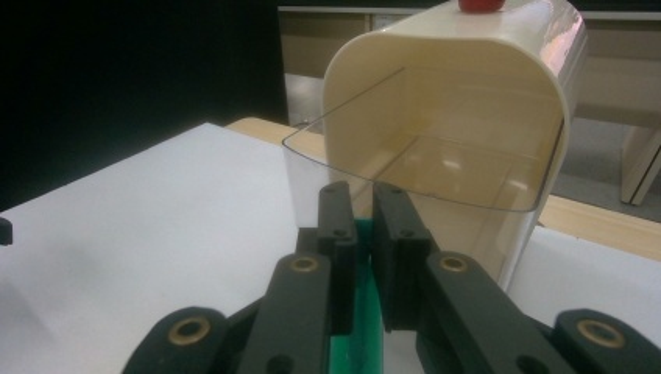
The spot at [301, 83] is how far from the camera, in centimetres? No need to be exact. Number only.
206
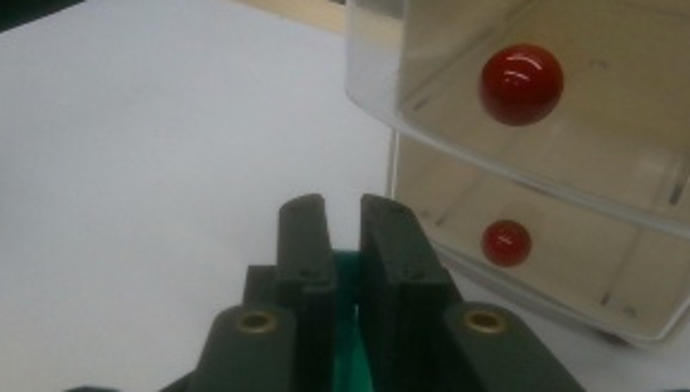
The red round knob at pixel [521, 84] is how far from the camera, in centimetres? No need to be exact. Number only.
11
